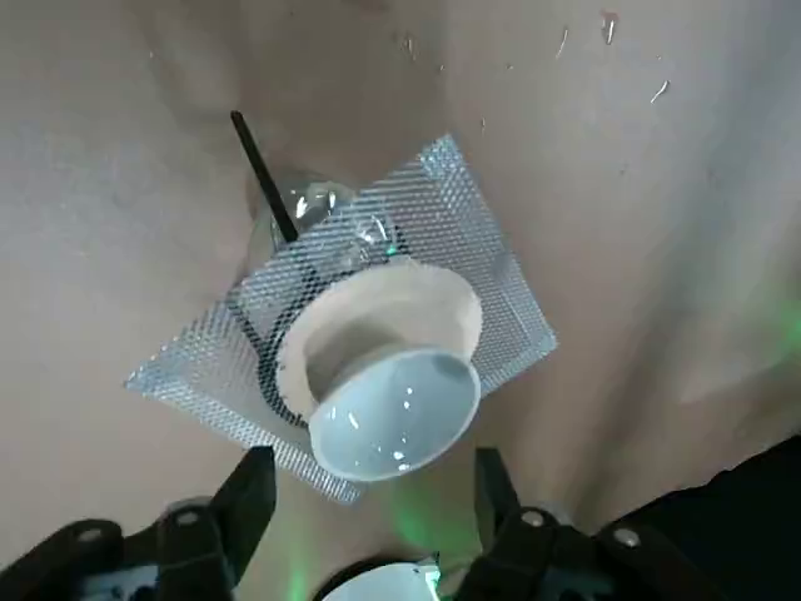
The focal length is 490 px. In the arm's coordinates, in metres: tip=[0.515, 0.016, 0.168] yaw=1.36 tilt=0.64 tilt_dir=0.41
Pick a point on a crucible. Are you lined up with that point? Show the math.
Crucible: pixel (391, 407)
Where the gripper would land if lowered straight down: (357, 420)
Offset right in the image ≈ 0.012 m
Offset up in the image ≈ 0.001 m
Image right, in the arm's axes = (cos(yaw), sin(yaw)) = (cos(1.36), sin(1.36)) = (0.209, 0.978)
Image up, in the arm's axes = (-sin(yaw), cos(yaw)) = (-0.978, 0.209)
Move = offset right · image right + offset up · image up = 0.012 · (0.209, 0.978) + 0.001 · (-0.978, 0.209) = (0.002, 0.012) m
Goal = tip + move = (0.515, 0.016) + (0.002, 0.012) = (0.517, 0.028) m
Length of the move = √(0.002² + 0.012²) = 0.012 m
Lined up (within 0.02 m)? 0.012 < 0.02, so yes
